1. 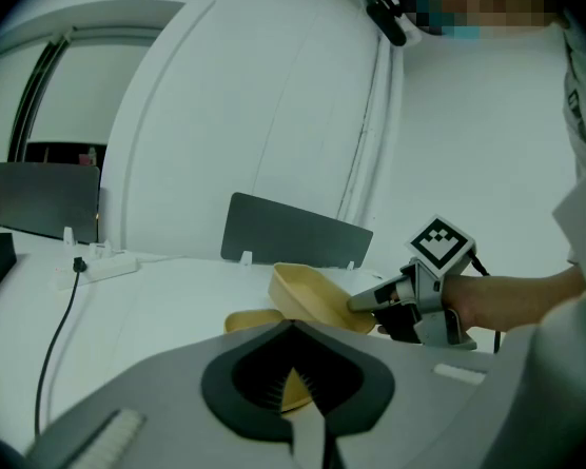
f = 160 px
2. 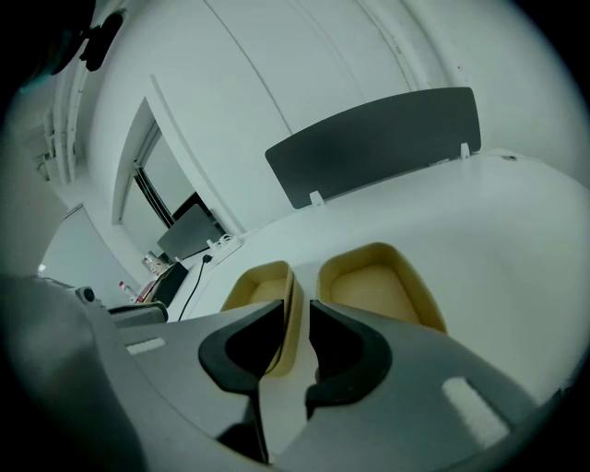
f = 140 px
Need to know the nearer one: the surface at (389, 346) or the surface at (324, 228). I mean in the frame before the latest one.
surface at (389, 346)
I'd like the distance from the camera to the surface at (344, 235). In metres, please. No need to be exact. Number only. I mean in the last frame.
0.30
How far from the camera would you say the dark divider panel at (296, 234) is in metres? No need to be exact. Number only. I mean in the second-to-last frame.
0.64
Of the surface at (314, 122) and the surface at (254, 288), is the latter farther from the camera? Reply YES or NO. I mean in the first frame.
NO
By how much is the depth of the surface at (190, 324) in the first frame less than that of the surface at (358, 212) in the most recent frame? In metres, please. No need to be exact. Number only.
0.11
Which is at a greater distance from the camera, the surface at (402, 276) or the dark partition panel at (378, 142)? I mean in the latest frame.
dark partition panel at (378, 142)
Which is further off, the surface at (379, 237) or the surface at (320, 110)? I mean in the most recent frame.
surface at (320, 110)
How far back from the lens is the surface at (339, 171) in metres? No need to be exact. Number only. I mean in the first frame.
0.82
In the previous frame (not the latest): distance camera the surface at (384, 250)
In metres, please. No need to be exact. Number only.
1.00
